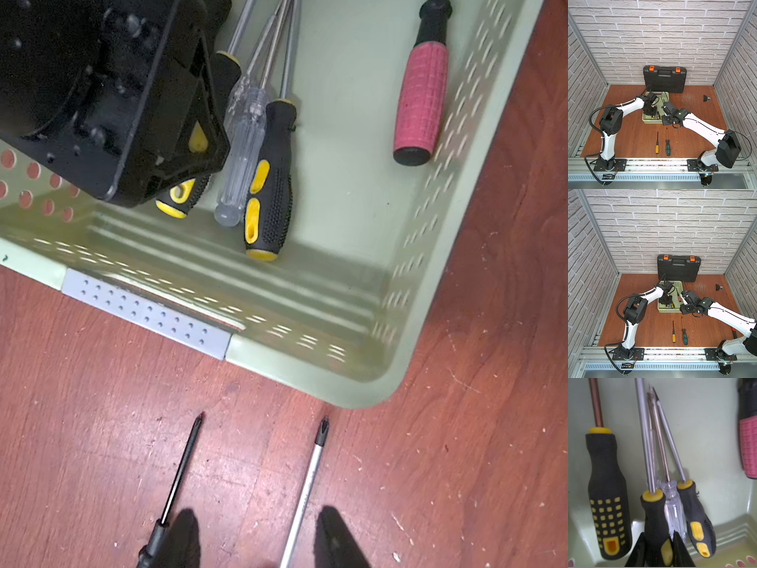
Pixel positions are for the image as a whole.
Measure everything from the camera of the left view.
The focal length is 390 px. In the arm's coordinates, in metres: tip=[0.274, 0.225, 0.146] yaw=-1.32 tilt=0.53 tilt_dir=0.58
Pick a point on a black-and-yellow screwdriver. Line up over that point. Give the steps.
Black-and-yellow screwdriver: at (180, 199)
Where the gripper would land: (311, 413)
Offset right in the image: about -0.075 m
Offset up in the image: about 0.115 m
Image right, in the arm's axes = (cos(yaw), sin(yaw)) = (cos(-1.32), sin(-1.32)) = (0.248, -0.969)
Image up, in the arm's axes = (-sin(yaw), cos(yaw)) = (0.969, 0.248)
Move = offset right * image right + offset up * image up = -0.075 * (0.248, -0.969) + 0.115 * (0.969, 0.248) = (0.093, 0.101) m
Target = tip + move = (0.274, 0.225) + (0.093, 0.101) = (0.367, 0.326) m
Distance to move = sqrt(0.093^2 + 0.101^2) = 0.137 m
Lined up before the move (within 0.02 m)? 0.137 >= 0.02, so no
